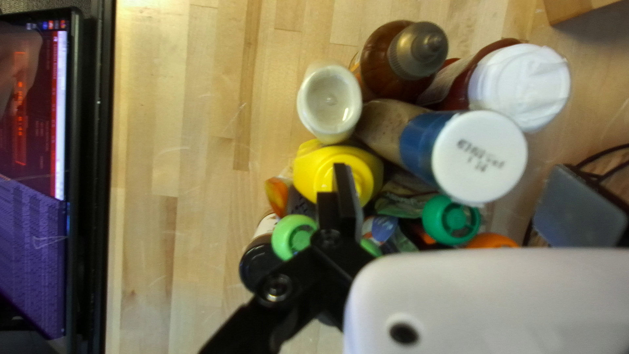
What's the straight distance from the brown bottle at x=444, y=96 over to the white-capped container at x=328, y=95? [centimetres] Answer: 9.0 centimeters
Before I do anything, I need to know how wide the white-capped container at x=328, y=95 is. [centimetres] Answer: 4.2 centimeters
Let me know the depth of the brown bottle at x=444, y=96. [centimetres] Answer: 24.8 centimeters
